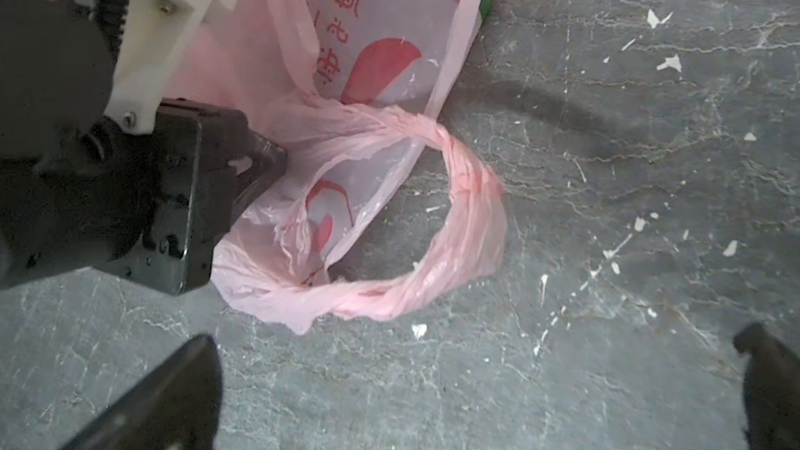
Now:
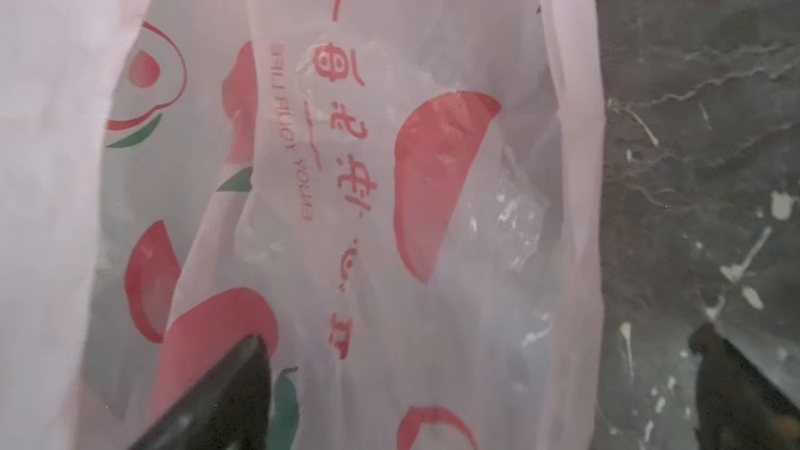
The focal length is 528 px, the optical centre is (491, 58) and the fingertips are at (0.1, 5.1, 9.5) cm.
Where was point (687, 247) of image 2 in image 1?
[588, 238]
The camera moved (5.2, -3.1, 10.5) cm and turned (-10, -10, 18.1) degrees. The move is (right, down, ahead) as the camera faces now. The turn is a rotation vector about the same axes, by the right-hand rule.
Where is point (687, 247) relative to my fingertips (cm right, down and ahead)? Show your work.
Match in image 1: (588, 238)
Lens distortion: small
With the camera's turn undone = (588, 238) rotated by (10, 10, -18.1) degrees = (719, 95)
Disparity in y = 95 − 247 = -152 px
Pixels from centre = 95 − 58 = 37 px
Depth = (focal length × move down − pixels from centre × move ahead) ÷ disparity = (528 × (-3.1) − 37 × 10.5) ÷ (-152) = (-1636.8 − 388.5) ÷ (-152) = -2025.3 ÷ (-152) = 13.3 cm
Right of the camera ≈ 5.0 cm
Down from the camera ≈ 4.5 cm
From the fingertips = (right, down, depth) − fingertips = (5.0, 4.5, 13.3) − (0.1, 5.1, 9.5) = (4.9, -0.6, 3.8) cm
Between the fingers? no
